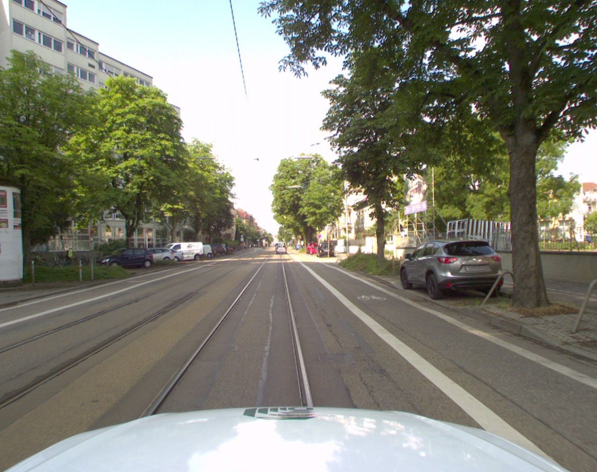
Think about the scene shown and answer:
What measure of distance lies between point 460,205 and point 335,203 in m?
24.5

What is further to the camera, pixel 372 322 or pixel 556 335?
pixel 372 322

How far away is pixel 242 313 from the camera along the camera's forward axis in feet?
32.2

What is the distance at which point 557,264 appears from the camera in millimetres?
14598

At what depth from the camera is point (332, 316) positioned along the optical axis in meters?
9.37

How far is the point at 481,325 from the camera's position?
8.78 metres

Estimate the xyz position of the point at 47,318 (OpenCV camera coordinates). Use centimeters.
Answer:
(-591, 190, 962)

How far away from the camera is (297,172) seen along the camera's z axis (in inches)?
2735

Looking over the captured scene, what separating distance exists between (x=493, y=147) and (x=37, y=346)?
9895 millimetres

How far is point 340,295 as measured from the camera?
44.1ft

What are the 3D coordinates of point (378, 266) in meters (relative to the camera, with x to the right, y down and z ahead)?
(3.95, 1.53, 21.85)

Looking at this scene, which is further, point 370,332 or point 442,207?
point 442,207

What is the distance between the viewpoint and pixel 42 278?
1933cm

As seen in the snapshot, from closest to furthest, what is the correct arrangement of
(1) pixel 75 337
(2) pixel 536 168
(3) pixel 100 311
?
(1) pixel 75 337 < (3) pixel 100 311 < (2) pixel 536 168

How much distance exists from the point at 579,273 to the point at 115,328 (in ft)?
25.7

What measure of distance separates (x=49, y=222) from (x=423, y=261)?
1761 centimetres

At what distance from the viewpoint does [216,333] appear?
25.3 feet

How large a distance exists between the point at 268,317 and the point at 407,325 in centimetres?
286

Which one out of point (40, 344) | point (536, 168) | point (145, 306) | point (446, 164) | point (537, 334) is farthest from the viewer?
point (536, 168)

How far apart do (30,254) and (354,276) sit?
14.9 m

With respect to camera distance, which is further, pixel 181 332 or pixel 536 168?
pixel 536 168

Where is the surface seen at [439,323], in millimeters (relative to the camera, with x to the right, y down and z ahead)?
(2824, 1762, 8823)

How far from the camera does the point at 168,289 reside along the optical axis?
622 inches
